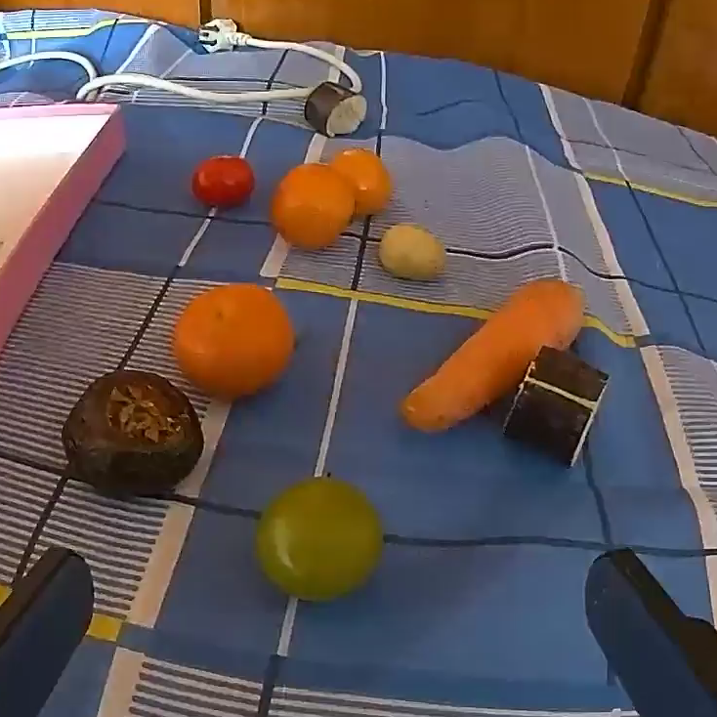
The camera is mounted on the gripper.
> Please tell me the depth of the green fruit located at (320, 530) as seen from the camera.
14.3 cm
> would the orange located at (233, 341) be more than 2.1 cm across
yes
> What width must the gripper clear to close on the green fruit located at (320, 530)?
3.2 cm
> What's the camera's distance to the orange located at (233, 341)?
18.8 cm
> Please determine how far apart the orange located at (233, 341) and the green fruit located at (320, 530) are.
7.3 cm
